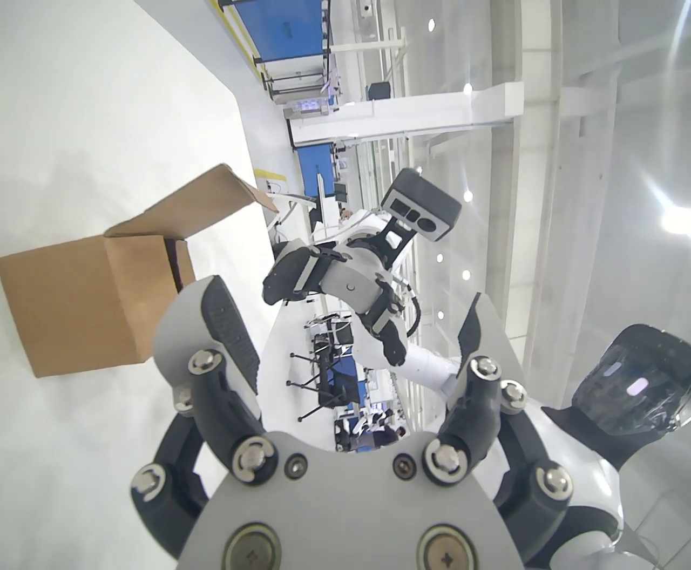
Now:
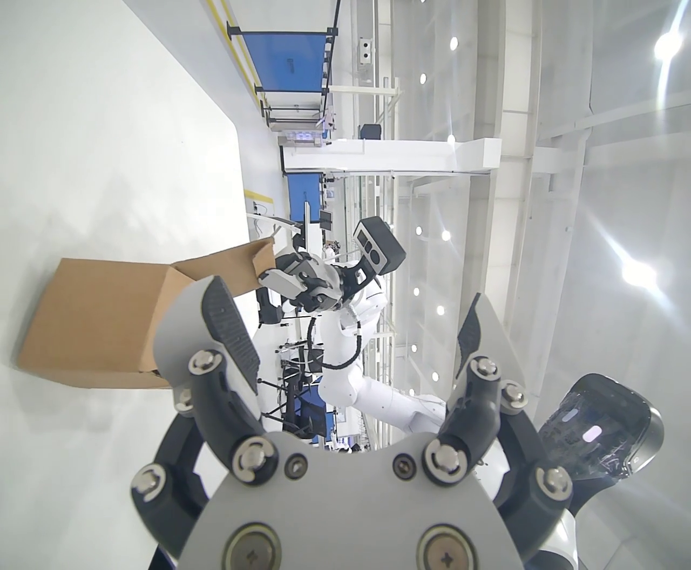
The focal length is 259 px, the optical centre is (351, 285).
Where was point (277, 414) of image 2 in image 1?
[312, 385]
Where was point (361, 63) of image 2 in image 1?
[363, 17]
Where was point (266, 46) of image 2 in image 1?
[260, 13]
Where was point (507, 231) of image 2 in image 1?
[535, 184]
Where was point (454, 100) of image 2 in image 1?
[468, 44]
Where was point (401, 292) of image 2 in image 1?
[424, 260]
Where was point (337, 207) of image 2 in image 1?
[351, 178]
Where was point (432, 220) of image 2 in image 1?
[452, 181]
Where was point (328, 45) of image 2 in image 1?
[325, 3]
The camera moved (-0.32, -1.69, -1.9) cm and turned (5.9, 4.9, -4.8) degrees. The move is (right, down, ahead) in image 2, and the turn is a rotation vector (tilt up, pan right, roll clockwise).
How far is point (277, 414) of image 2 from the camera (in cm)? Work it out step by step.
In image 1: (312, 385)
Lens distortion: small
Without the rotation = (312, 385) rotated by (-5.9, -4.9, 4.8) degrees = (277, 414)
Disparity in x = 277 - 277 = 0 px, too small to triangulate
Depth by eye ≈ 342.2 cm
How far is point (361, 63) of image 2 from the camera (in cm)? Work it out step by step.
In image 1: (363, 17)
Lens distortion: too large to triangulate
Depth by eye ≈ 502.6 cm
